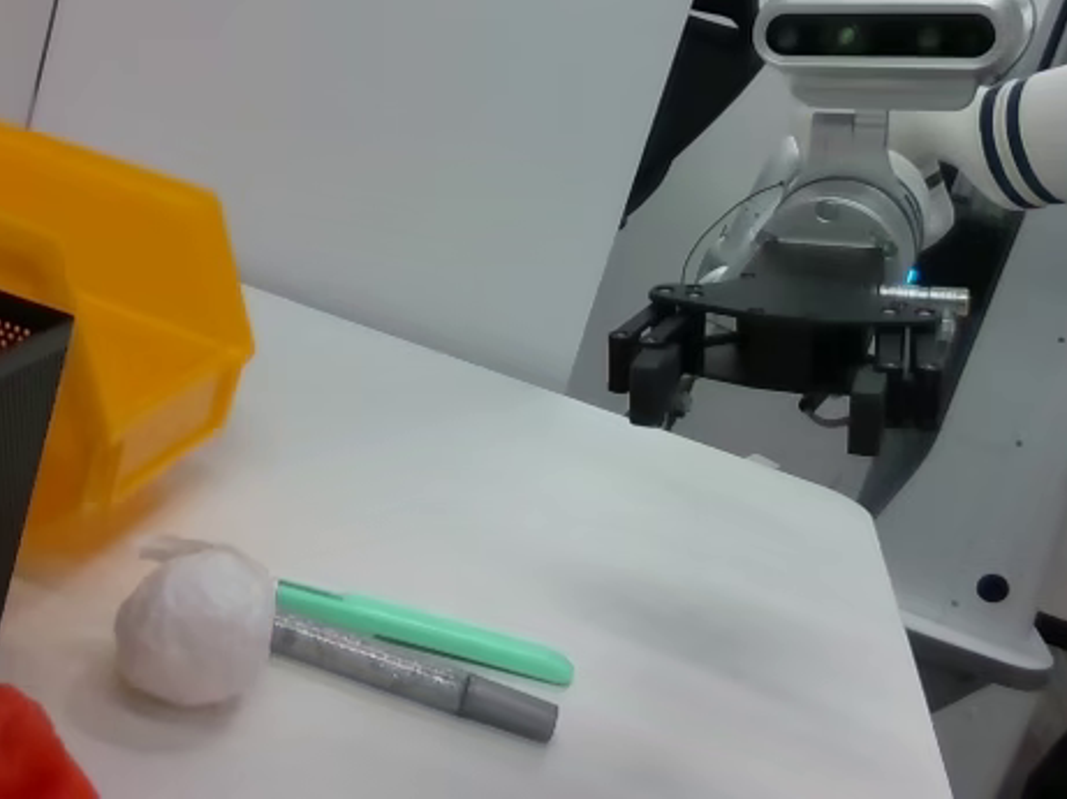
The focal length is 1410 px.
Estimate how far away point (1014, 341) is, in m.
1.180
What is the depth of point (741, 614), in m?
0.630
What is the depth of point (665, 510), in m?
0.731
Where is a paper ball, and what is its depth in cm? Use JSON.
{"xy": [195, 619], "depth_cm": 42.9}
